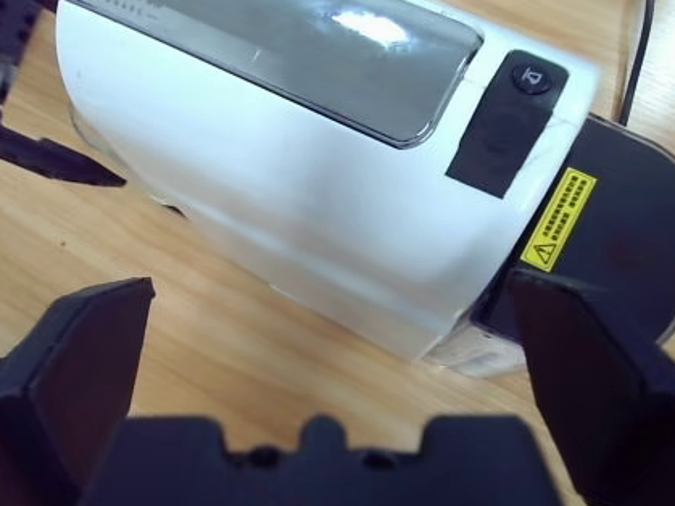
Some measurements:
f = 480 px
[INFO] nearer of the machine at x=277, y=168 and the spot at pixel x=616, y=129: the machine at x=277, y=168
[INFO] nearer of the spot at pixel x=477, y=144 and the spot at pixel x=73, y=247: the spot at pixel x=477, y=144
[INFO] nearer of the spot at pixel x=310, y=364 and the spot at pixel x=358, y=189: the spot at pixel x=358, y=189
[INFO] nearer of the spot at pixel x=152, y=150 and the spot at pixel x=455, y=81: the spot at pixel x=455, y=81
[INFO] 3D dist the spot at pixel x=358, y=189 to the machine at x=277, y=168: 3.2 cm
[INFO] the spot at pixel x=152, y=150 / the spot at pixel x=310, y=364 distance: 20.0 cm
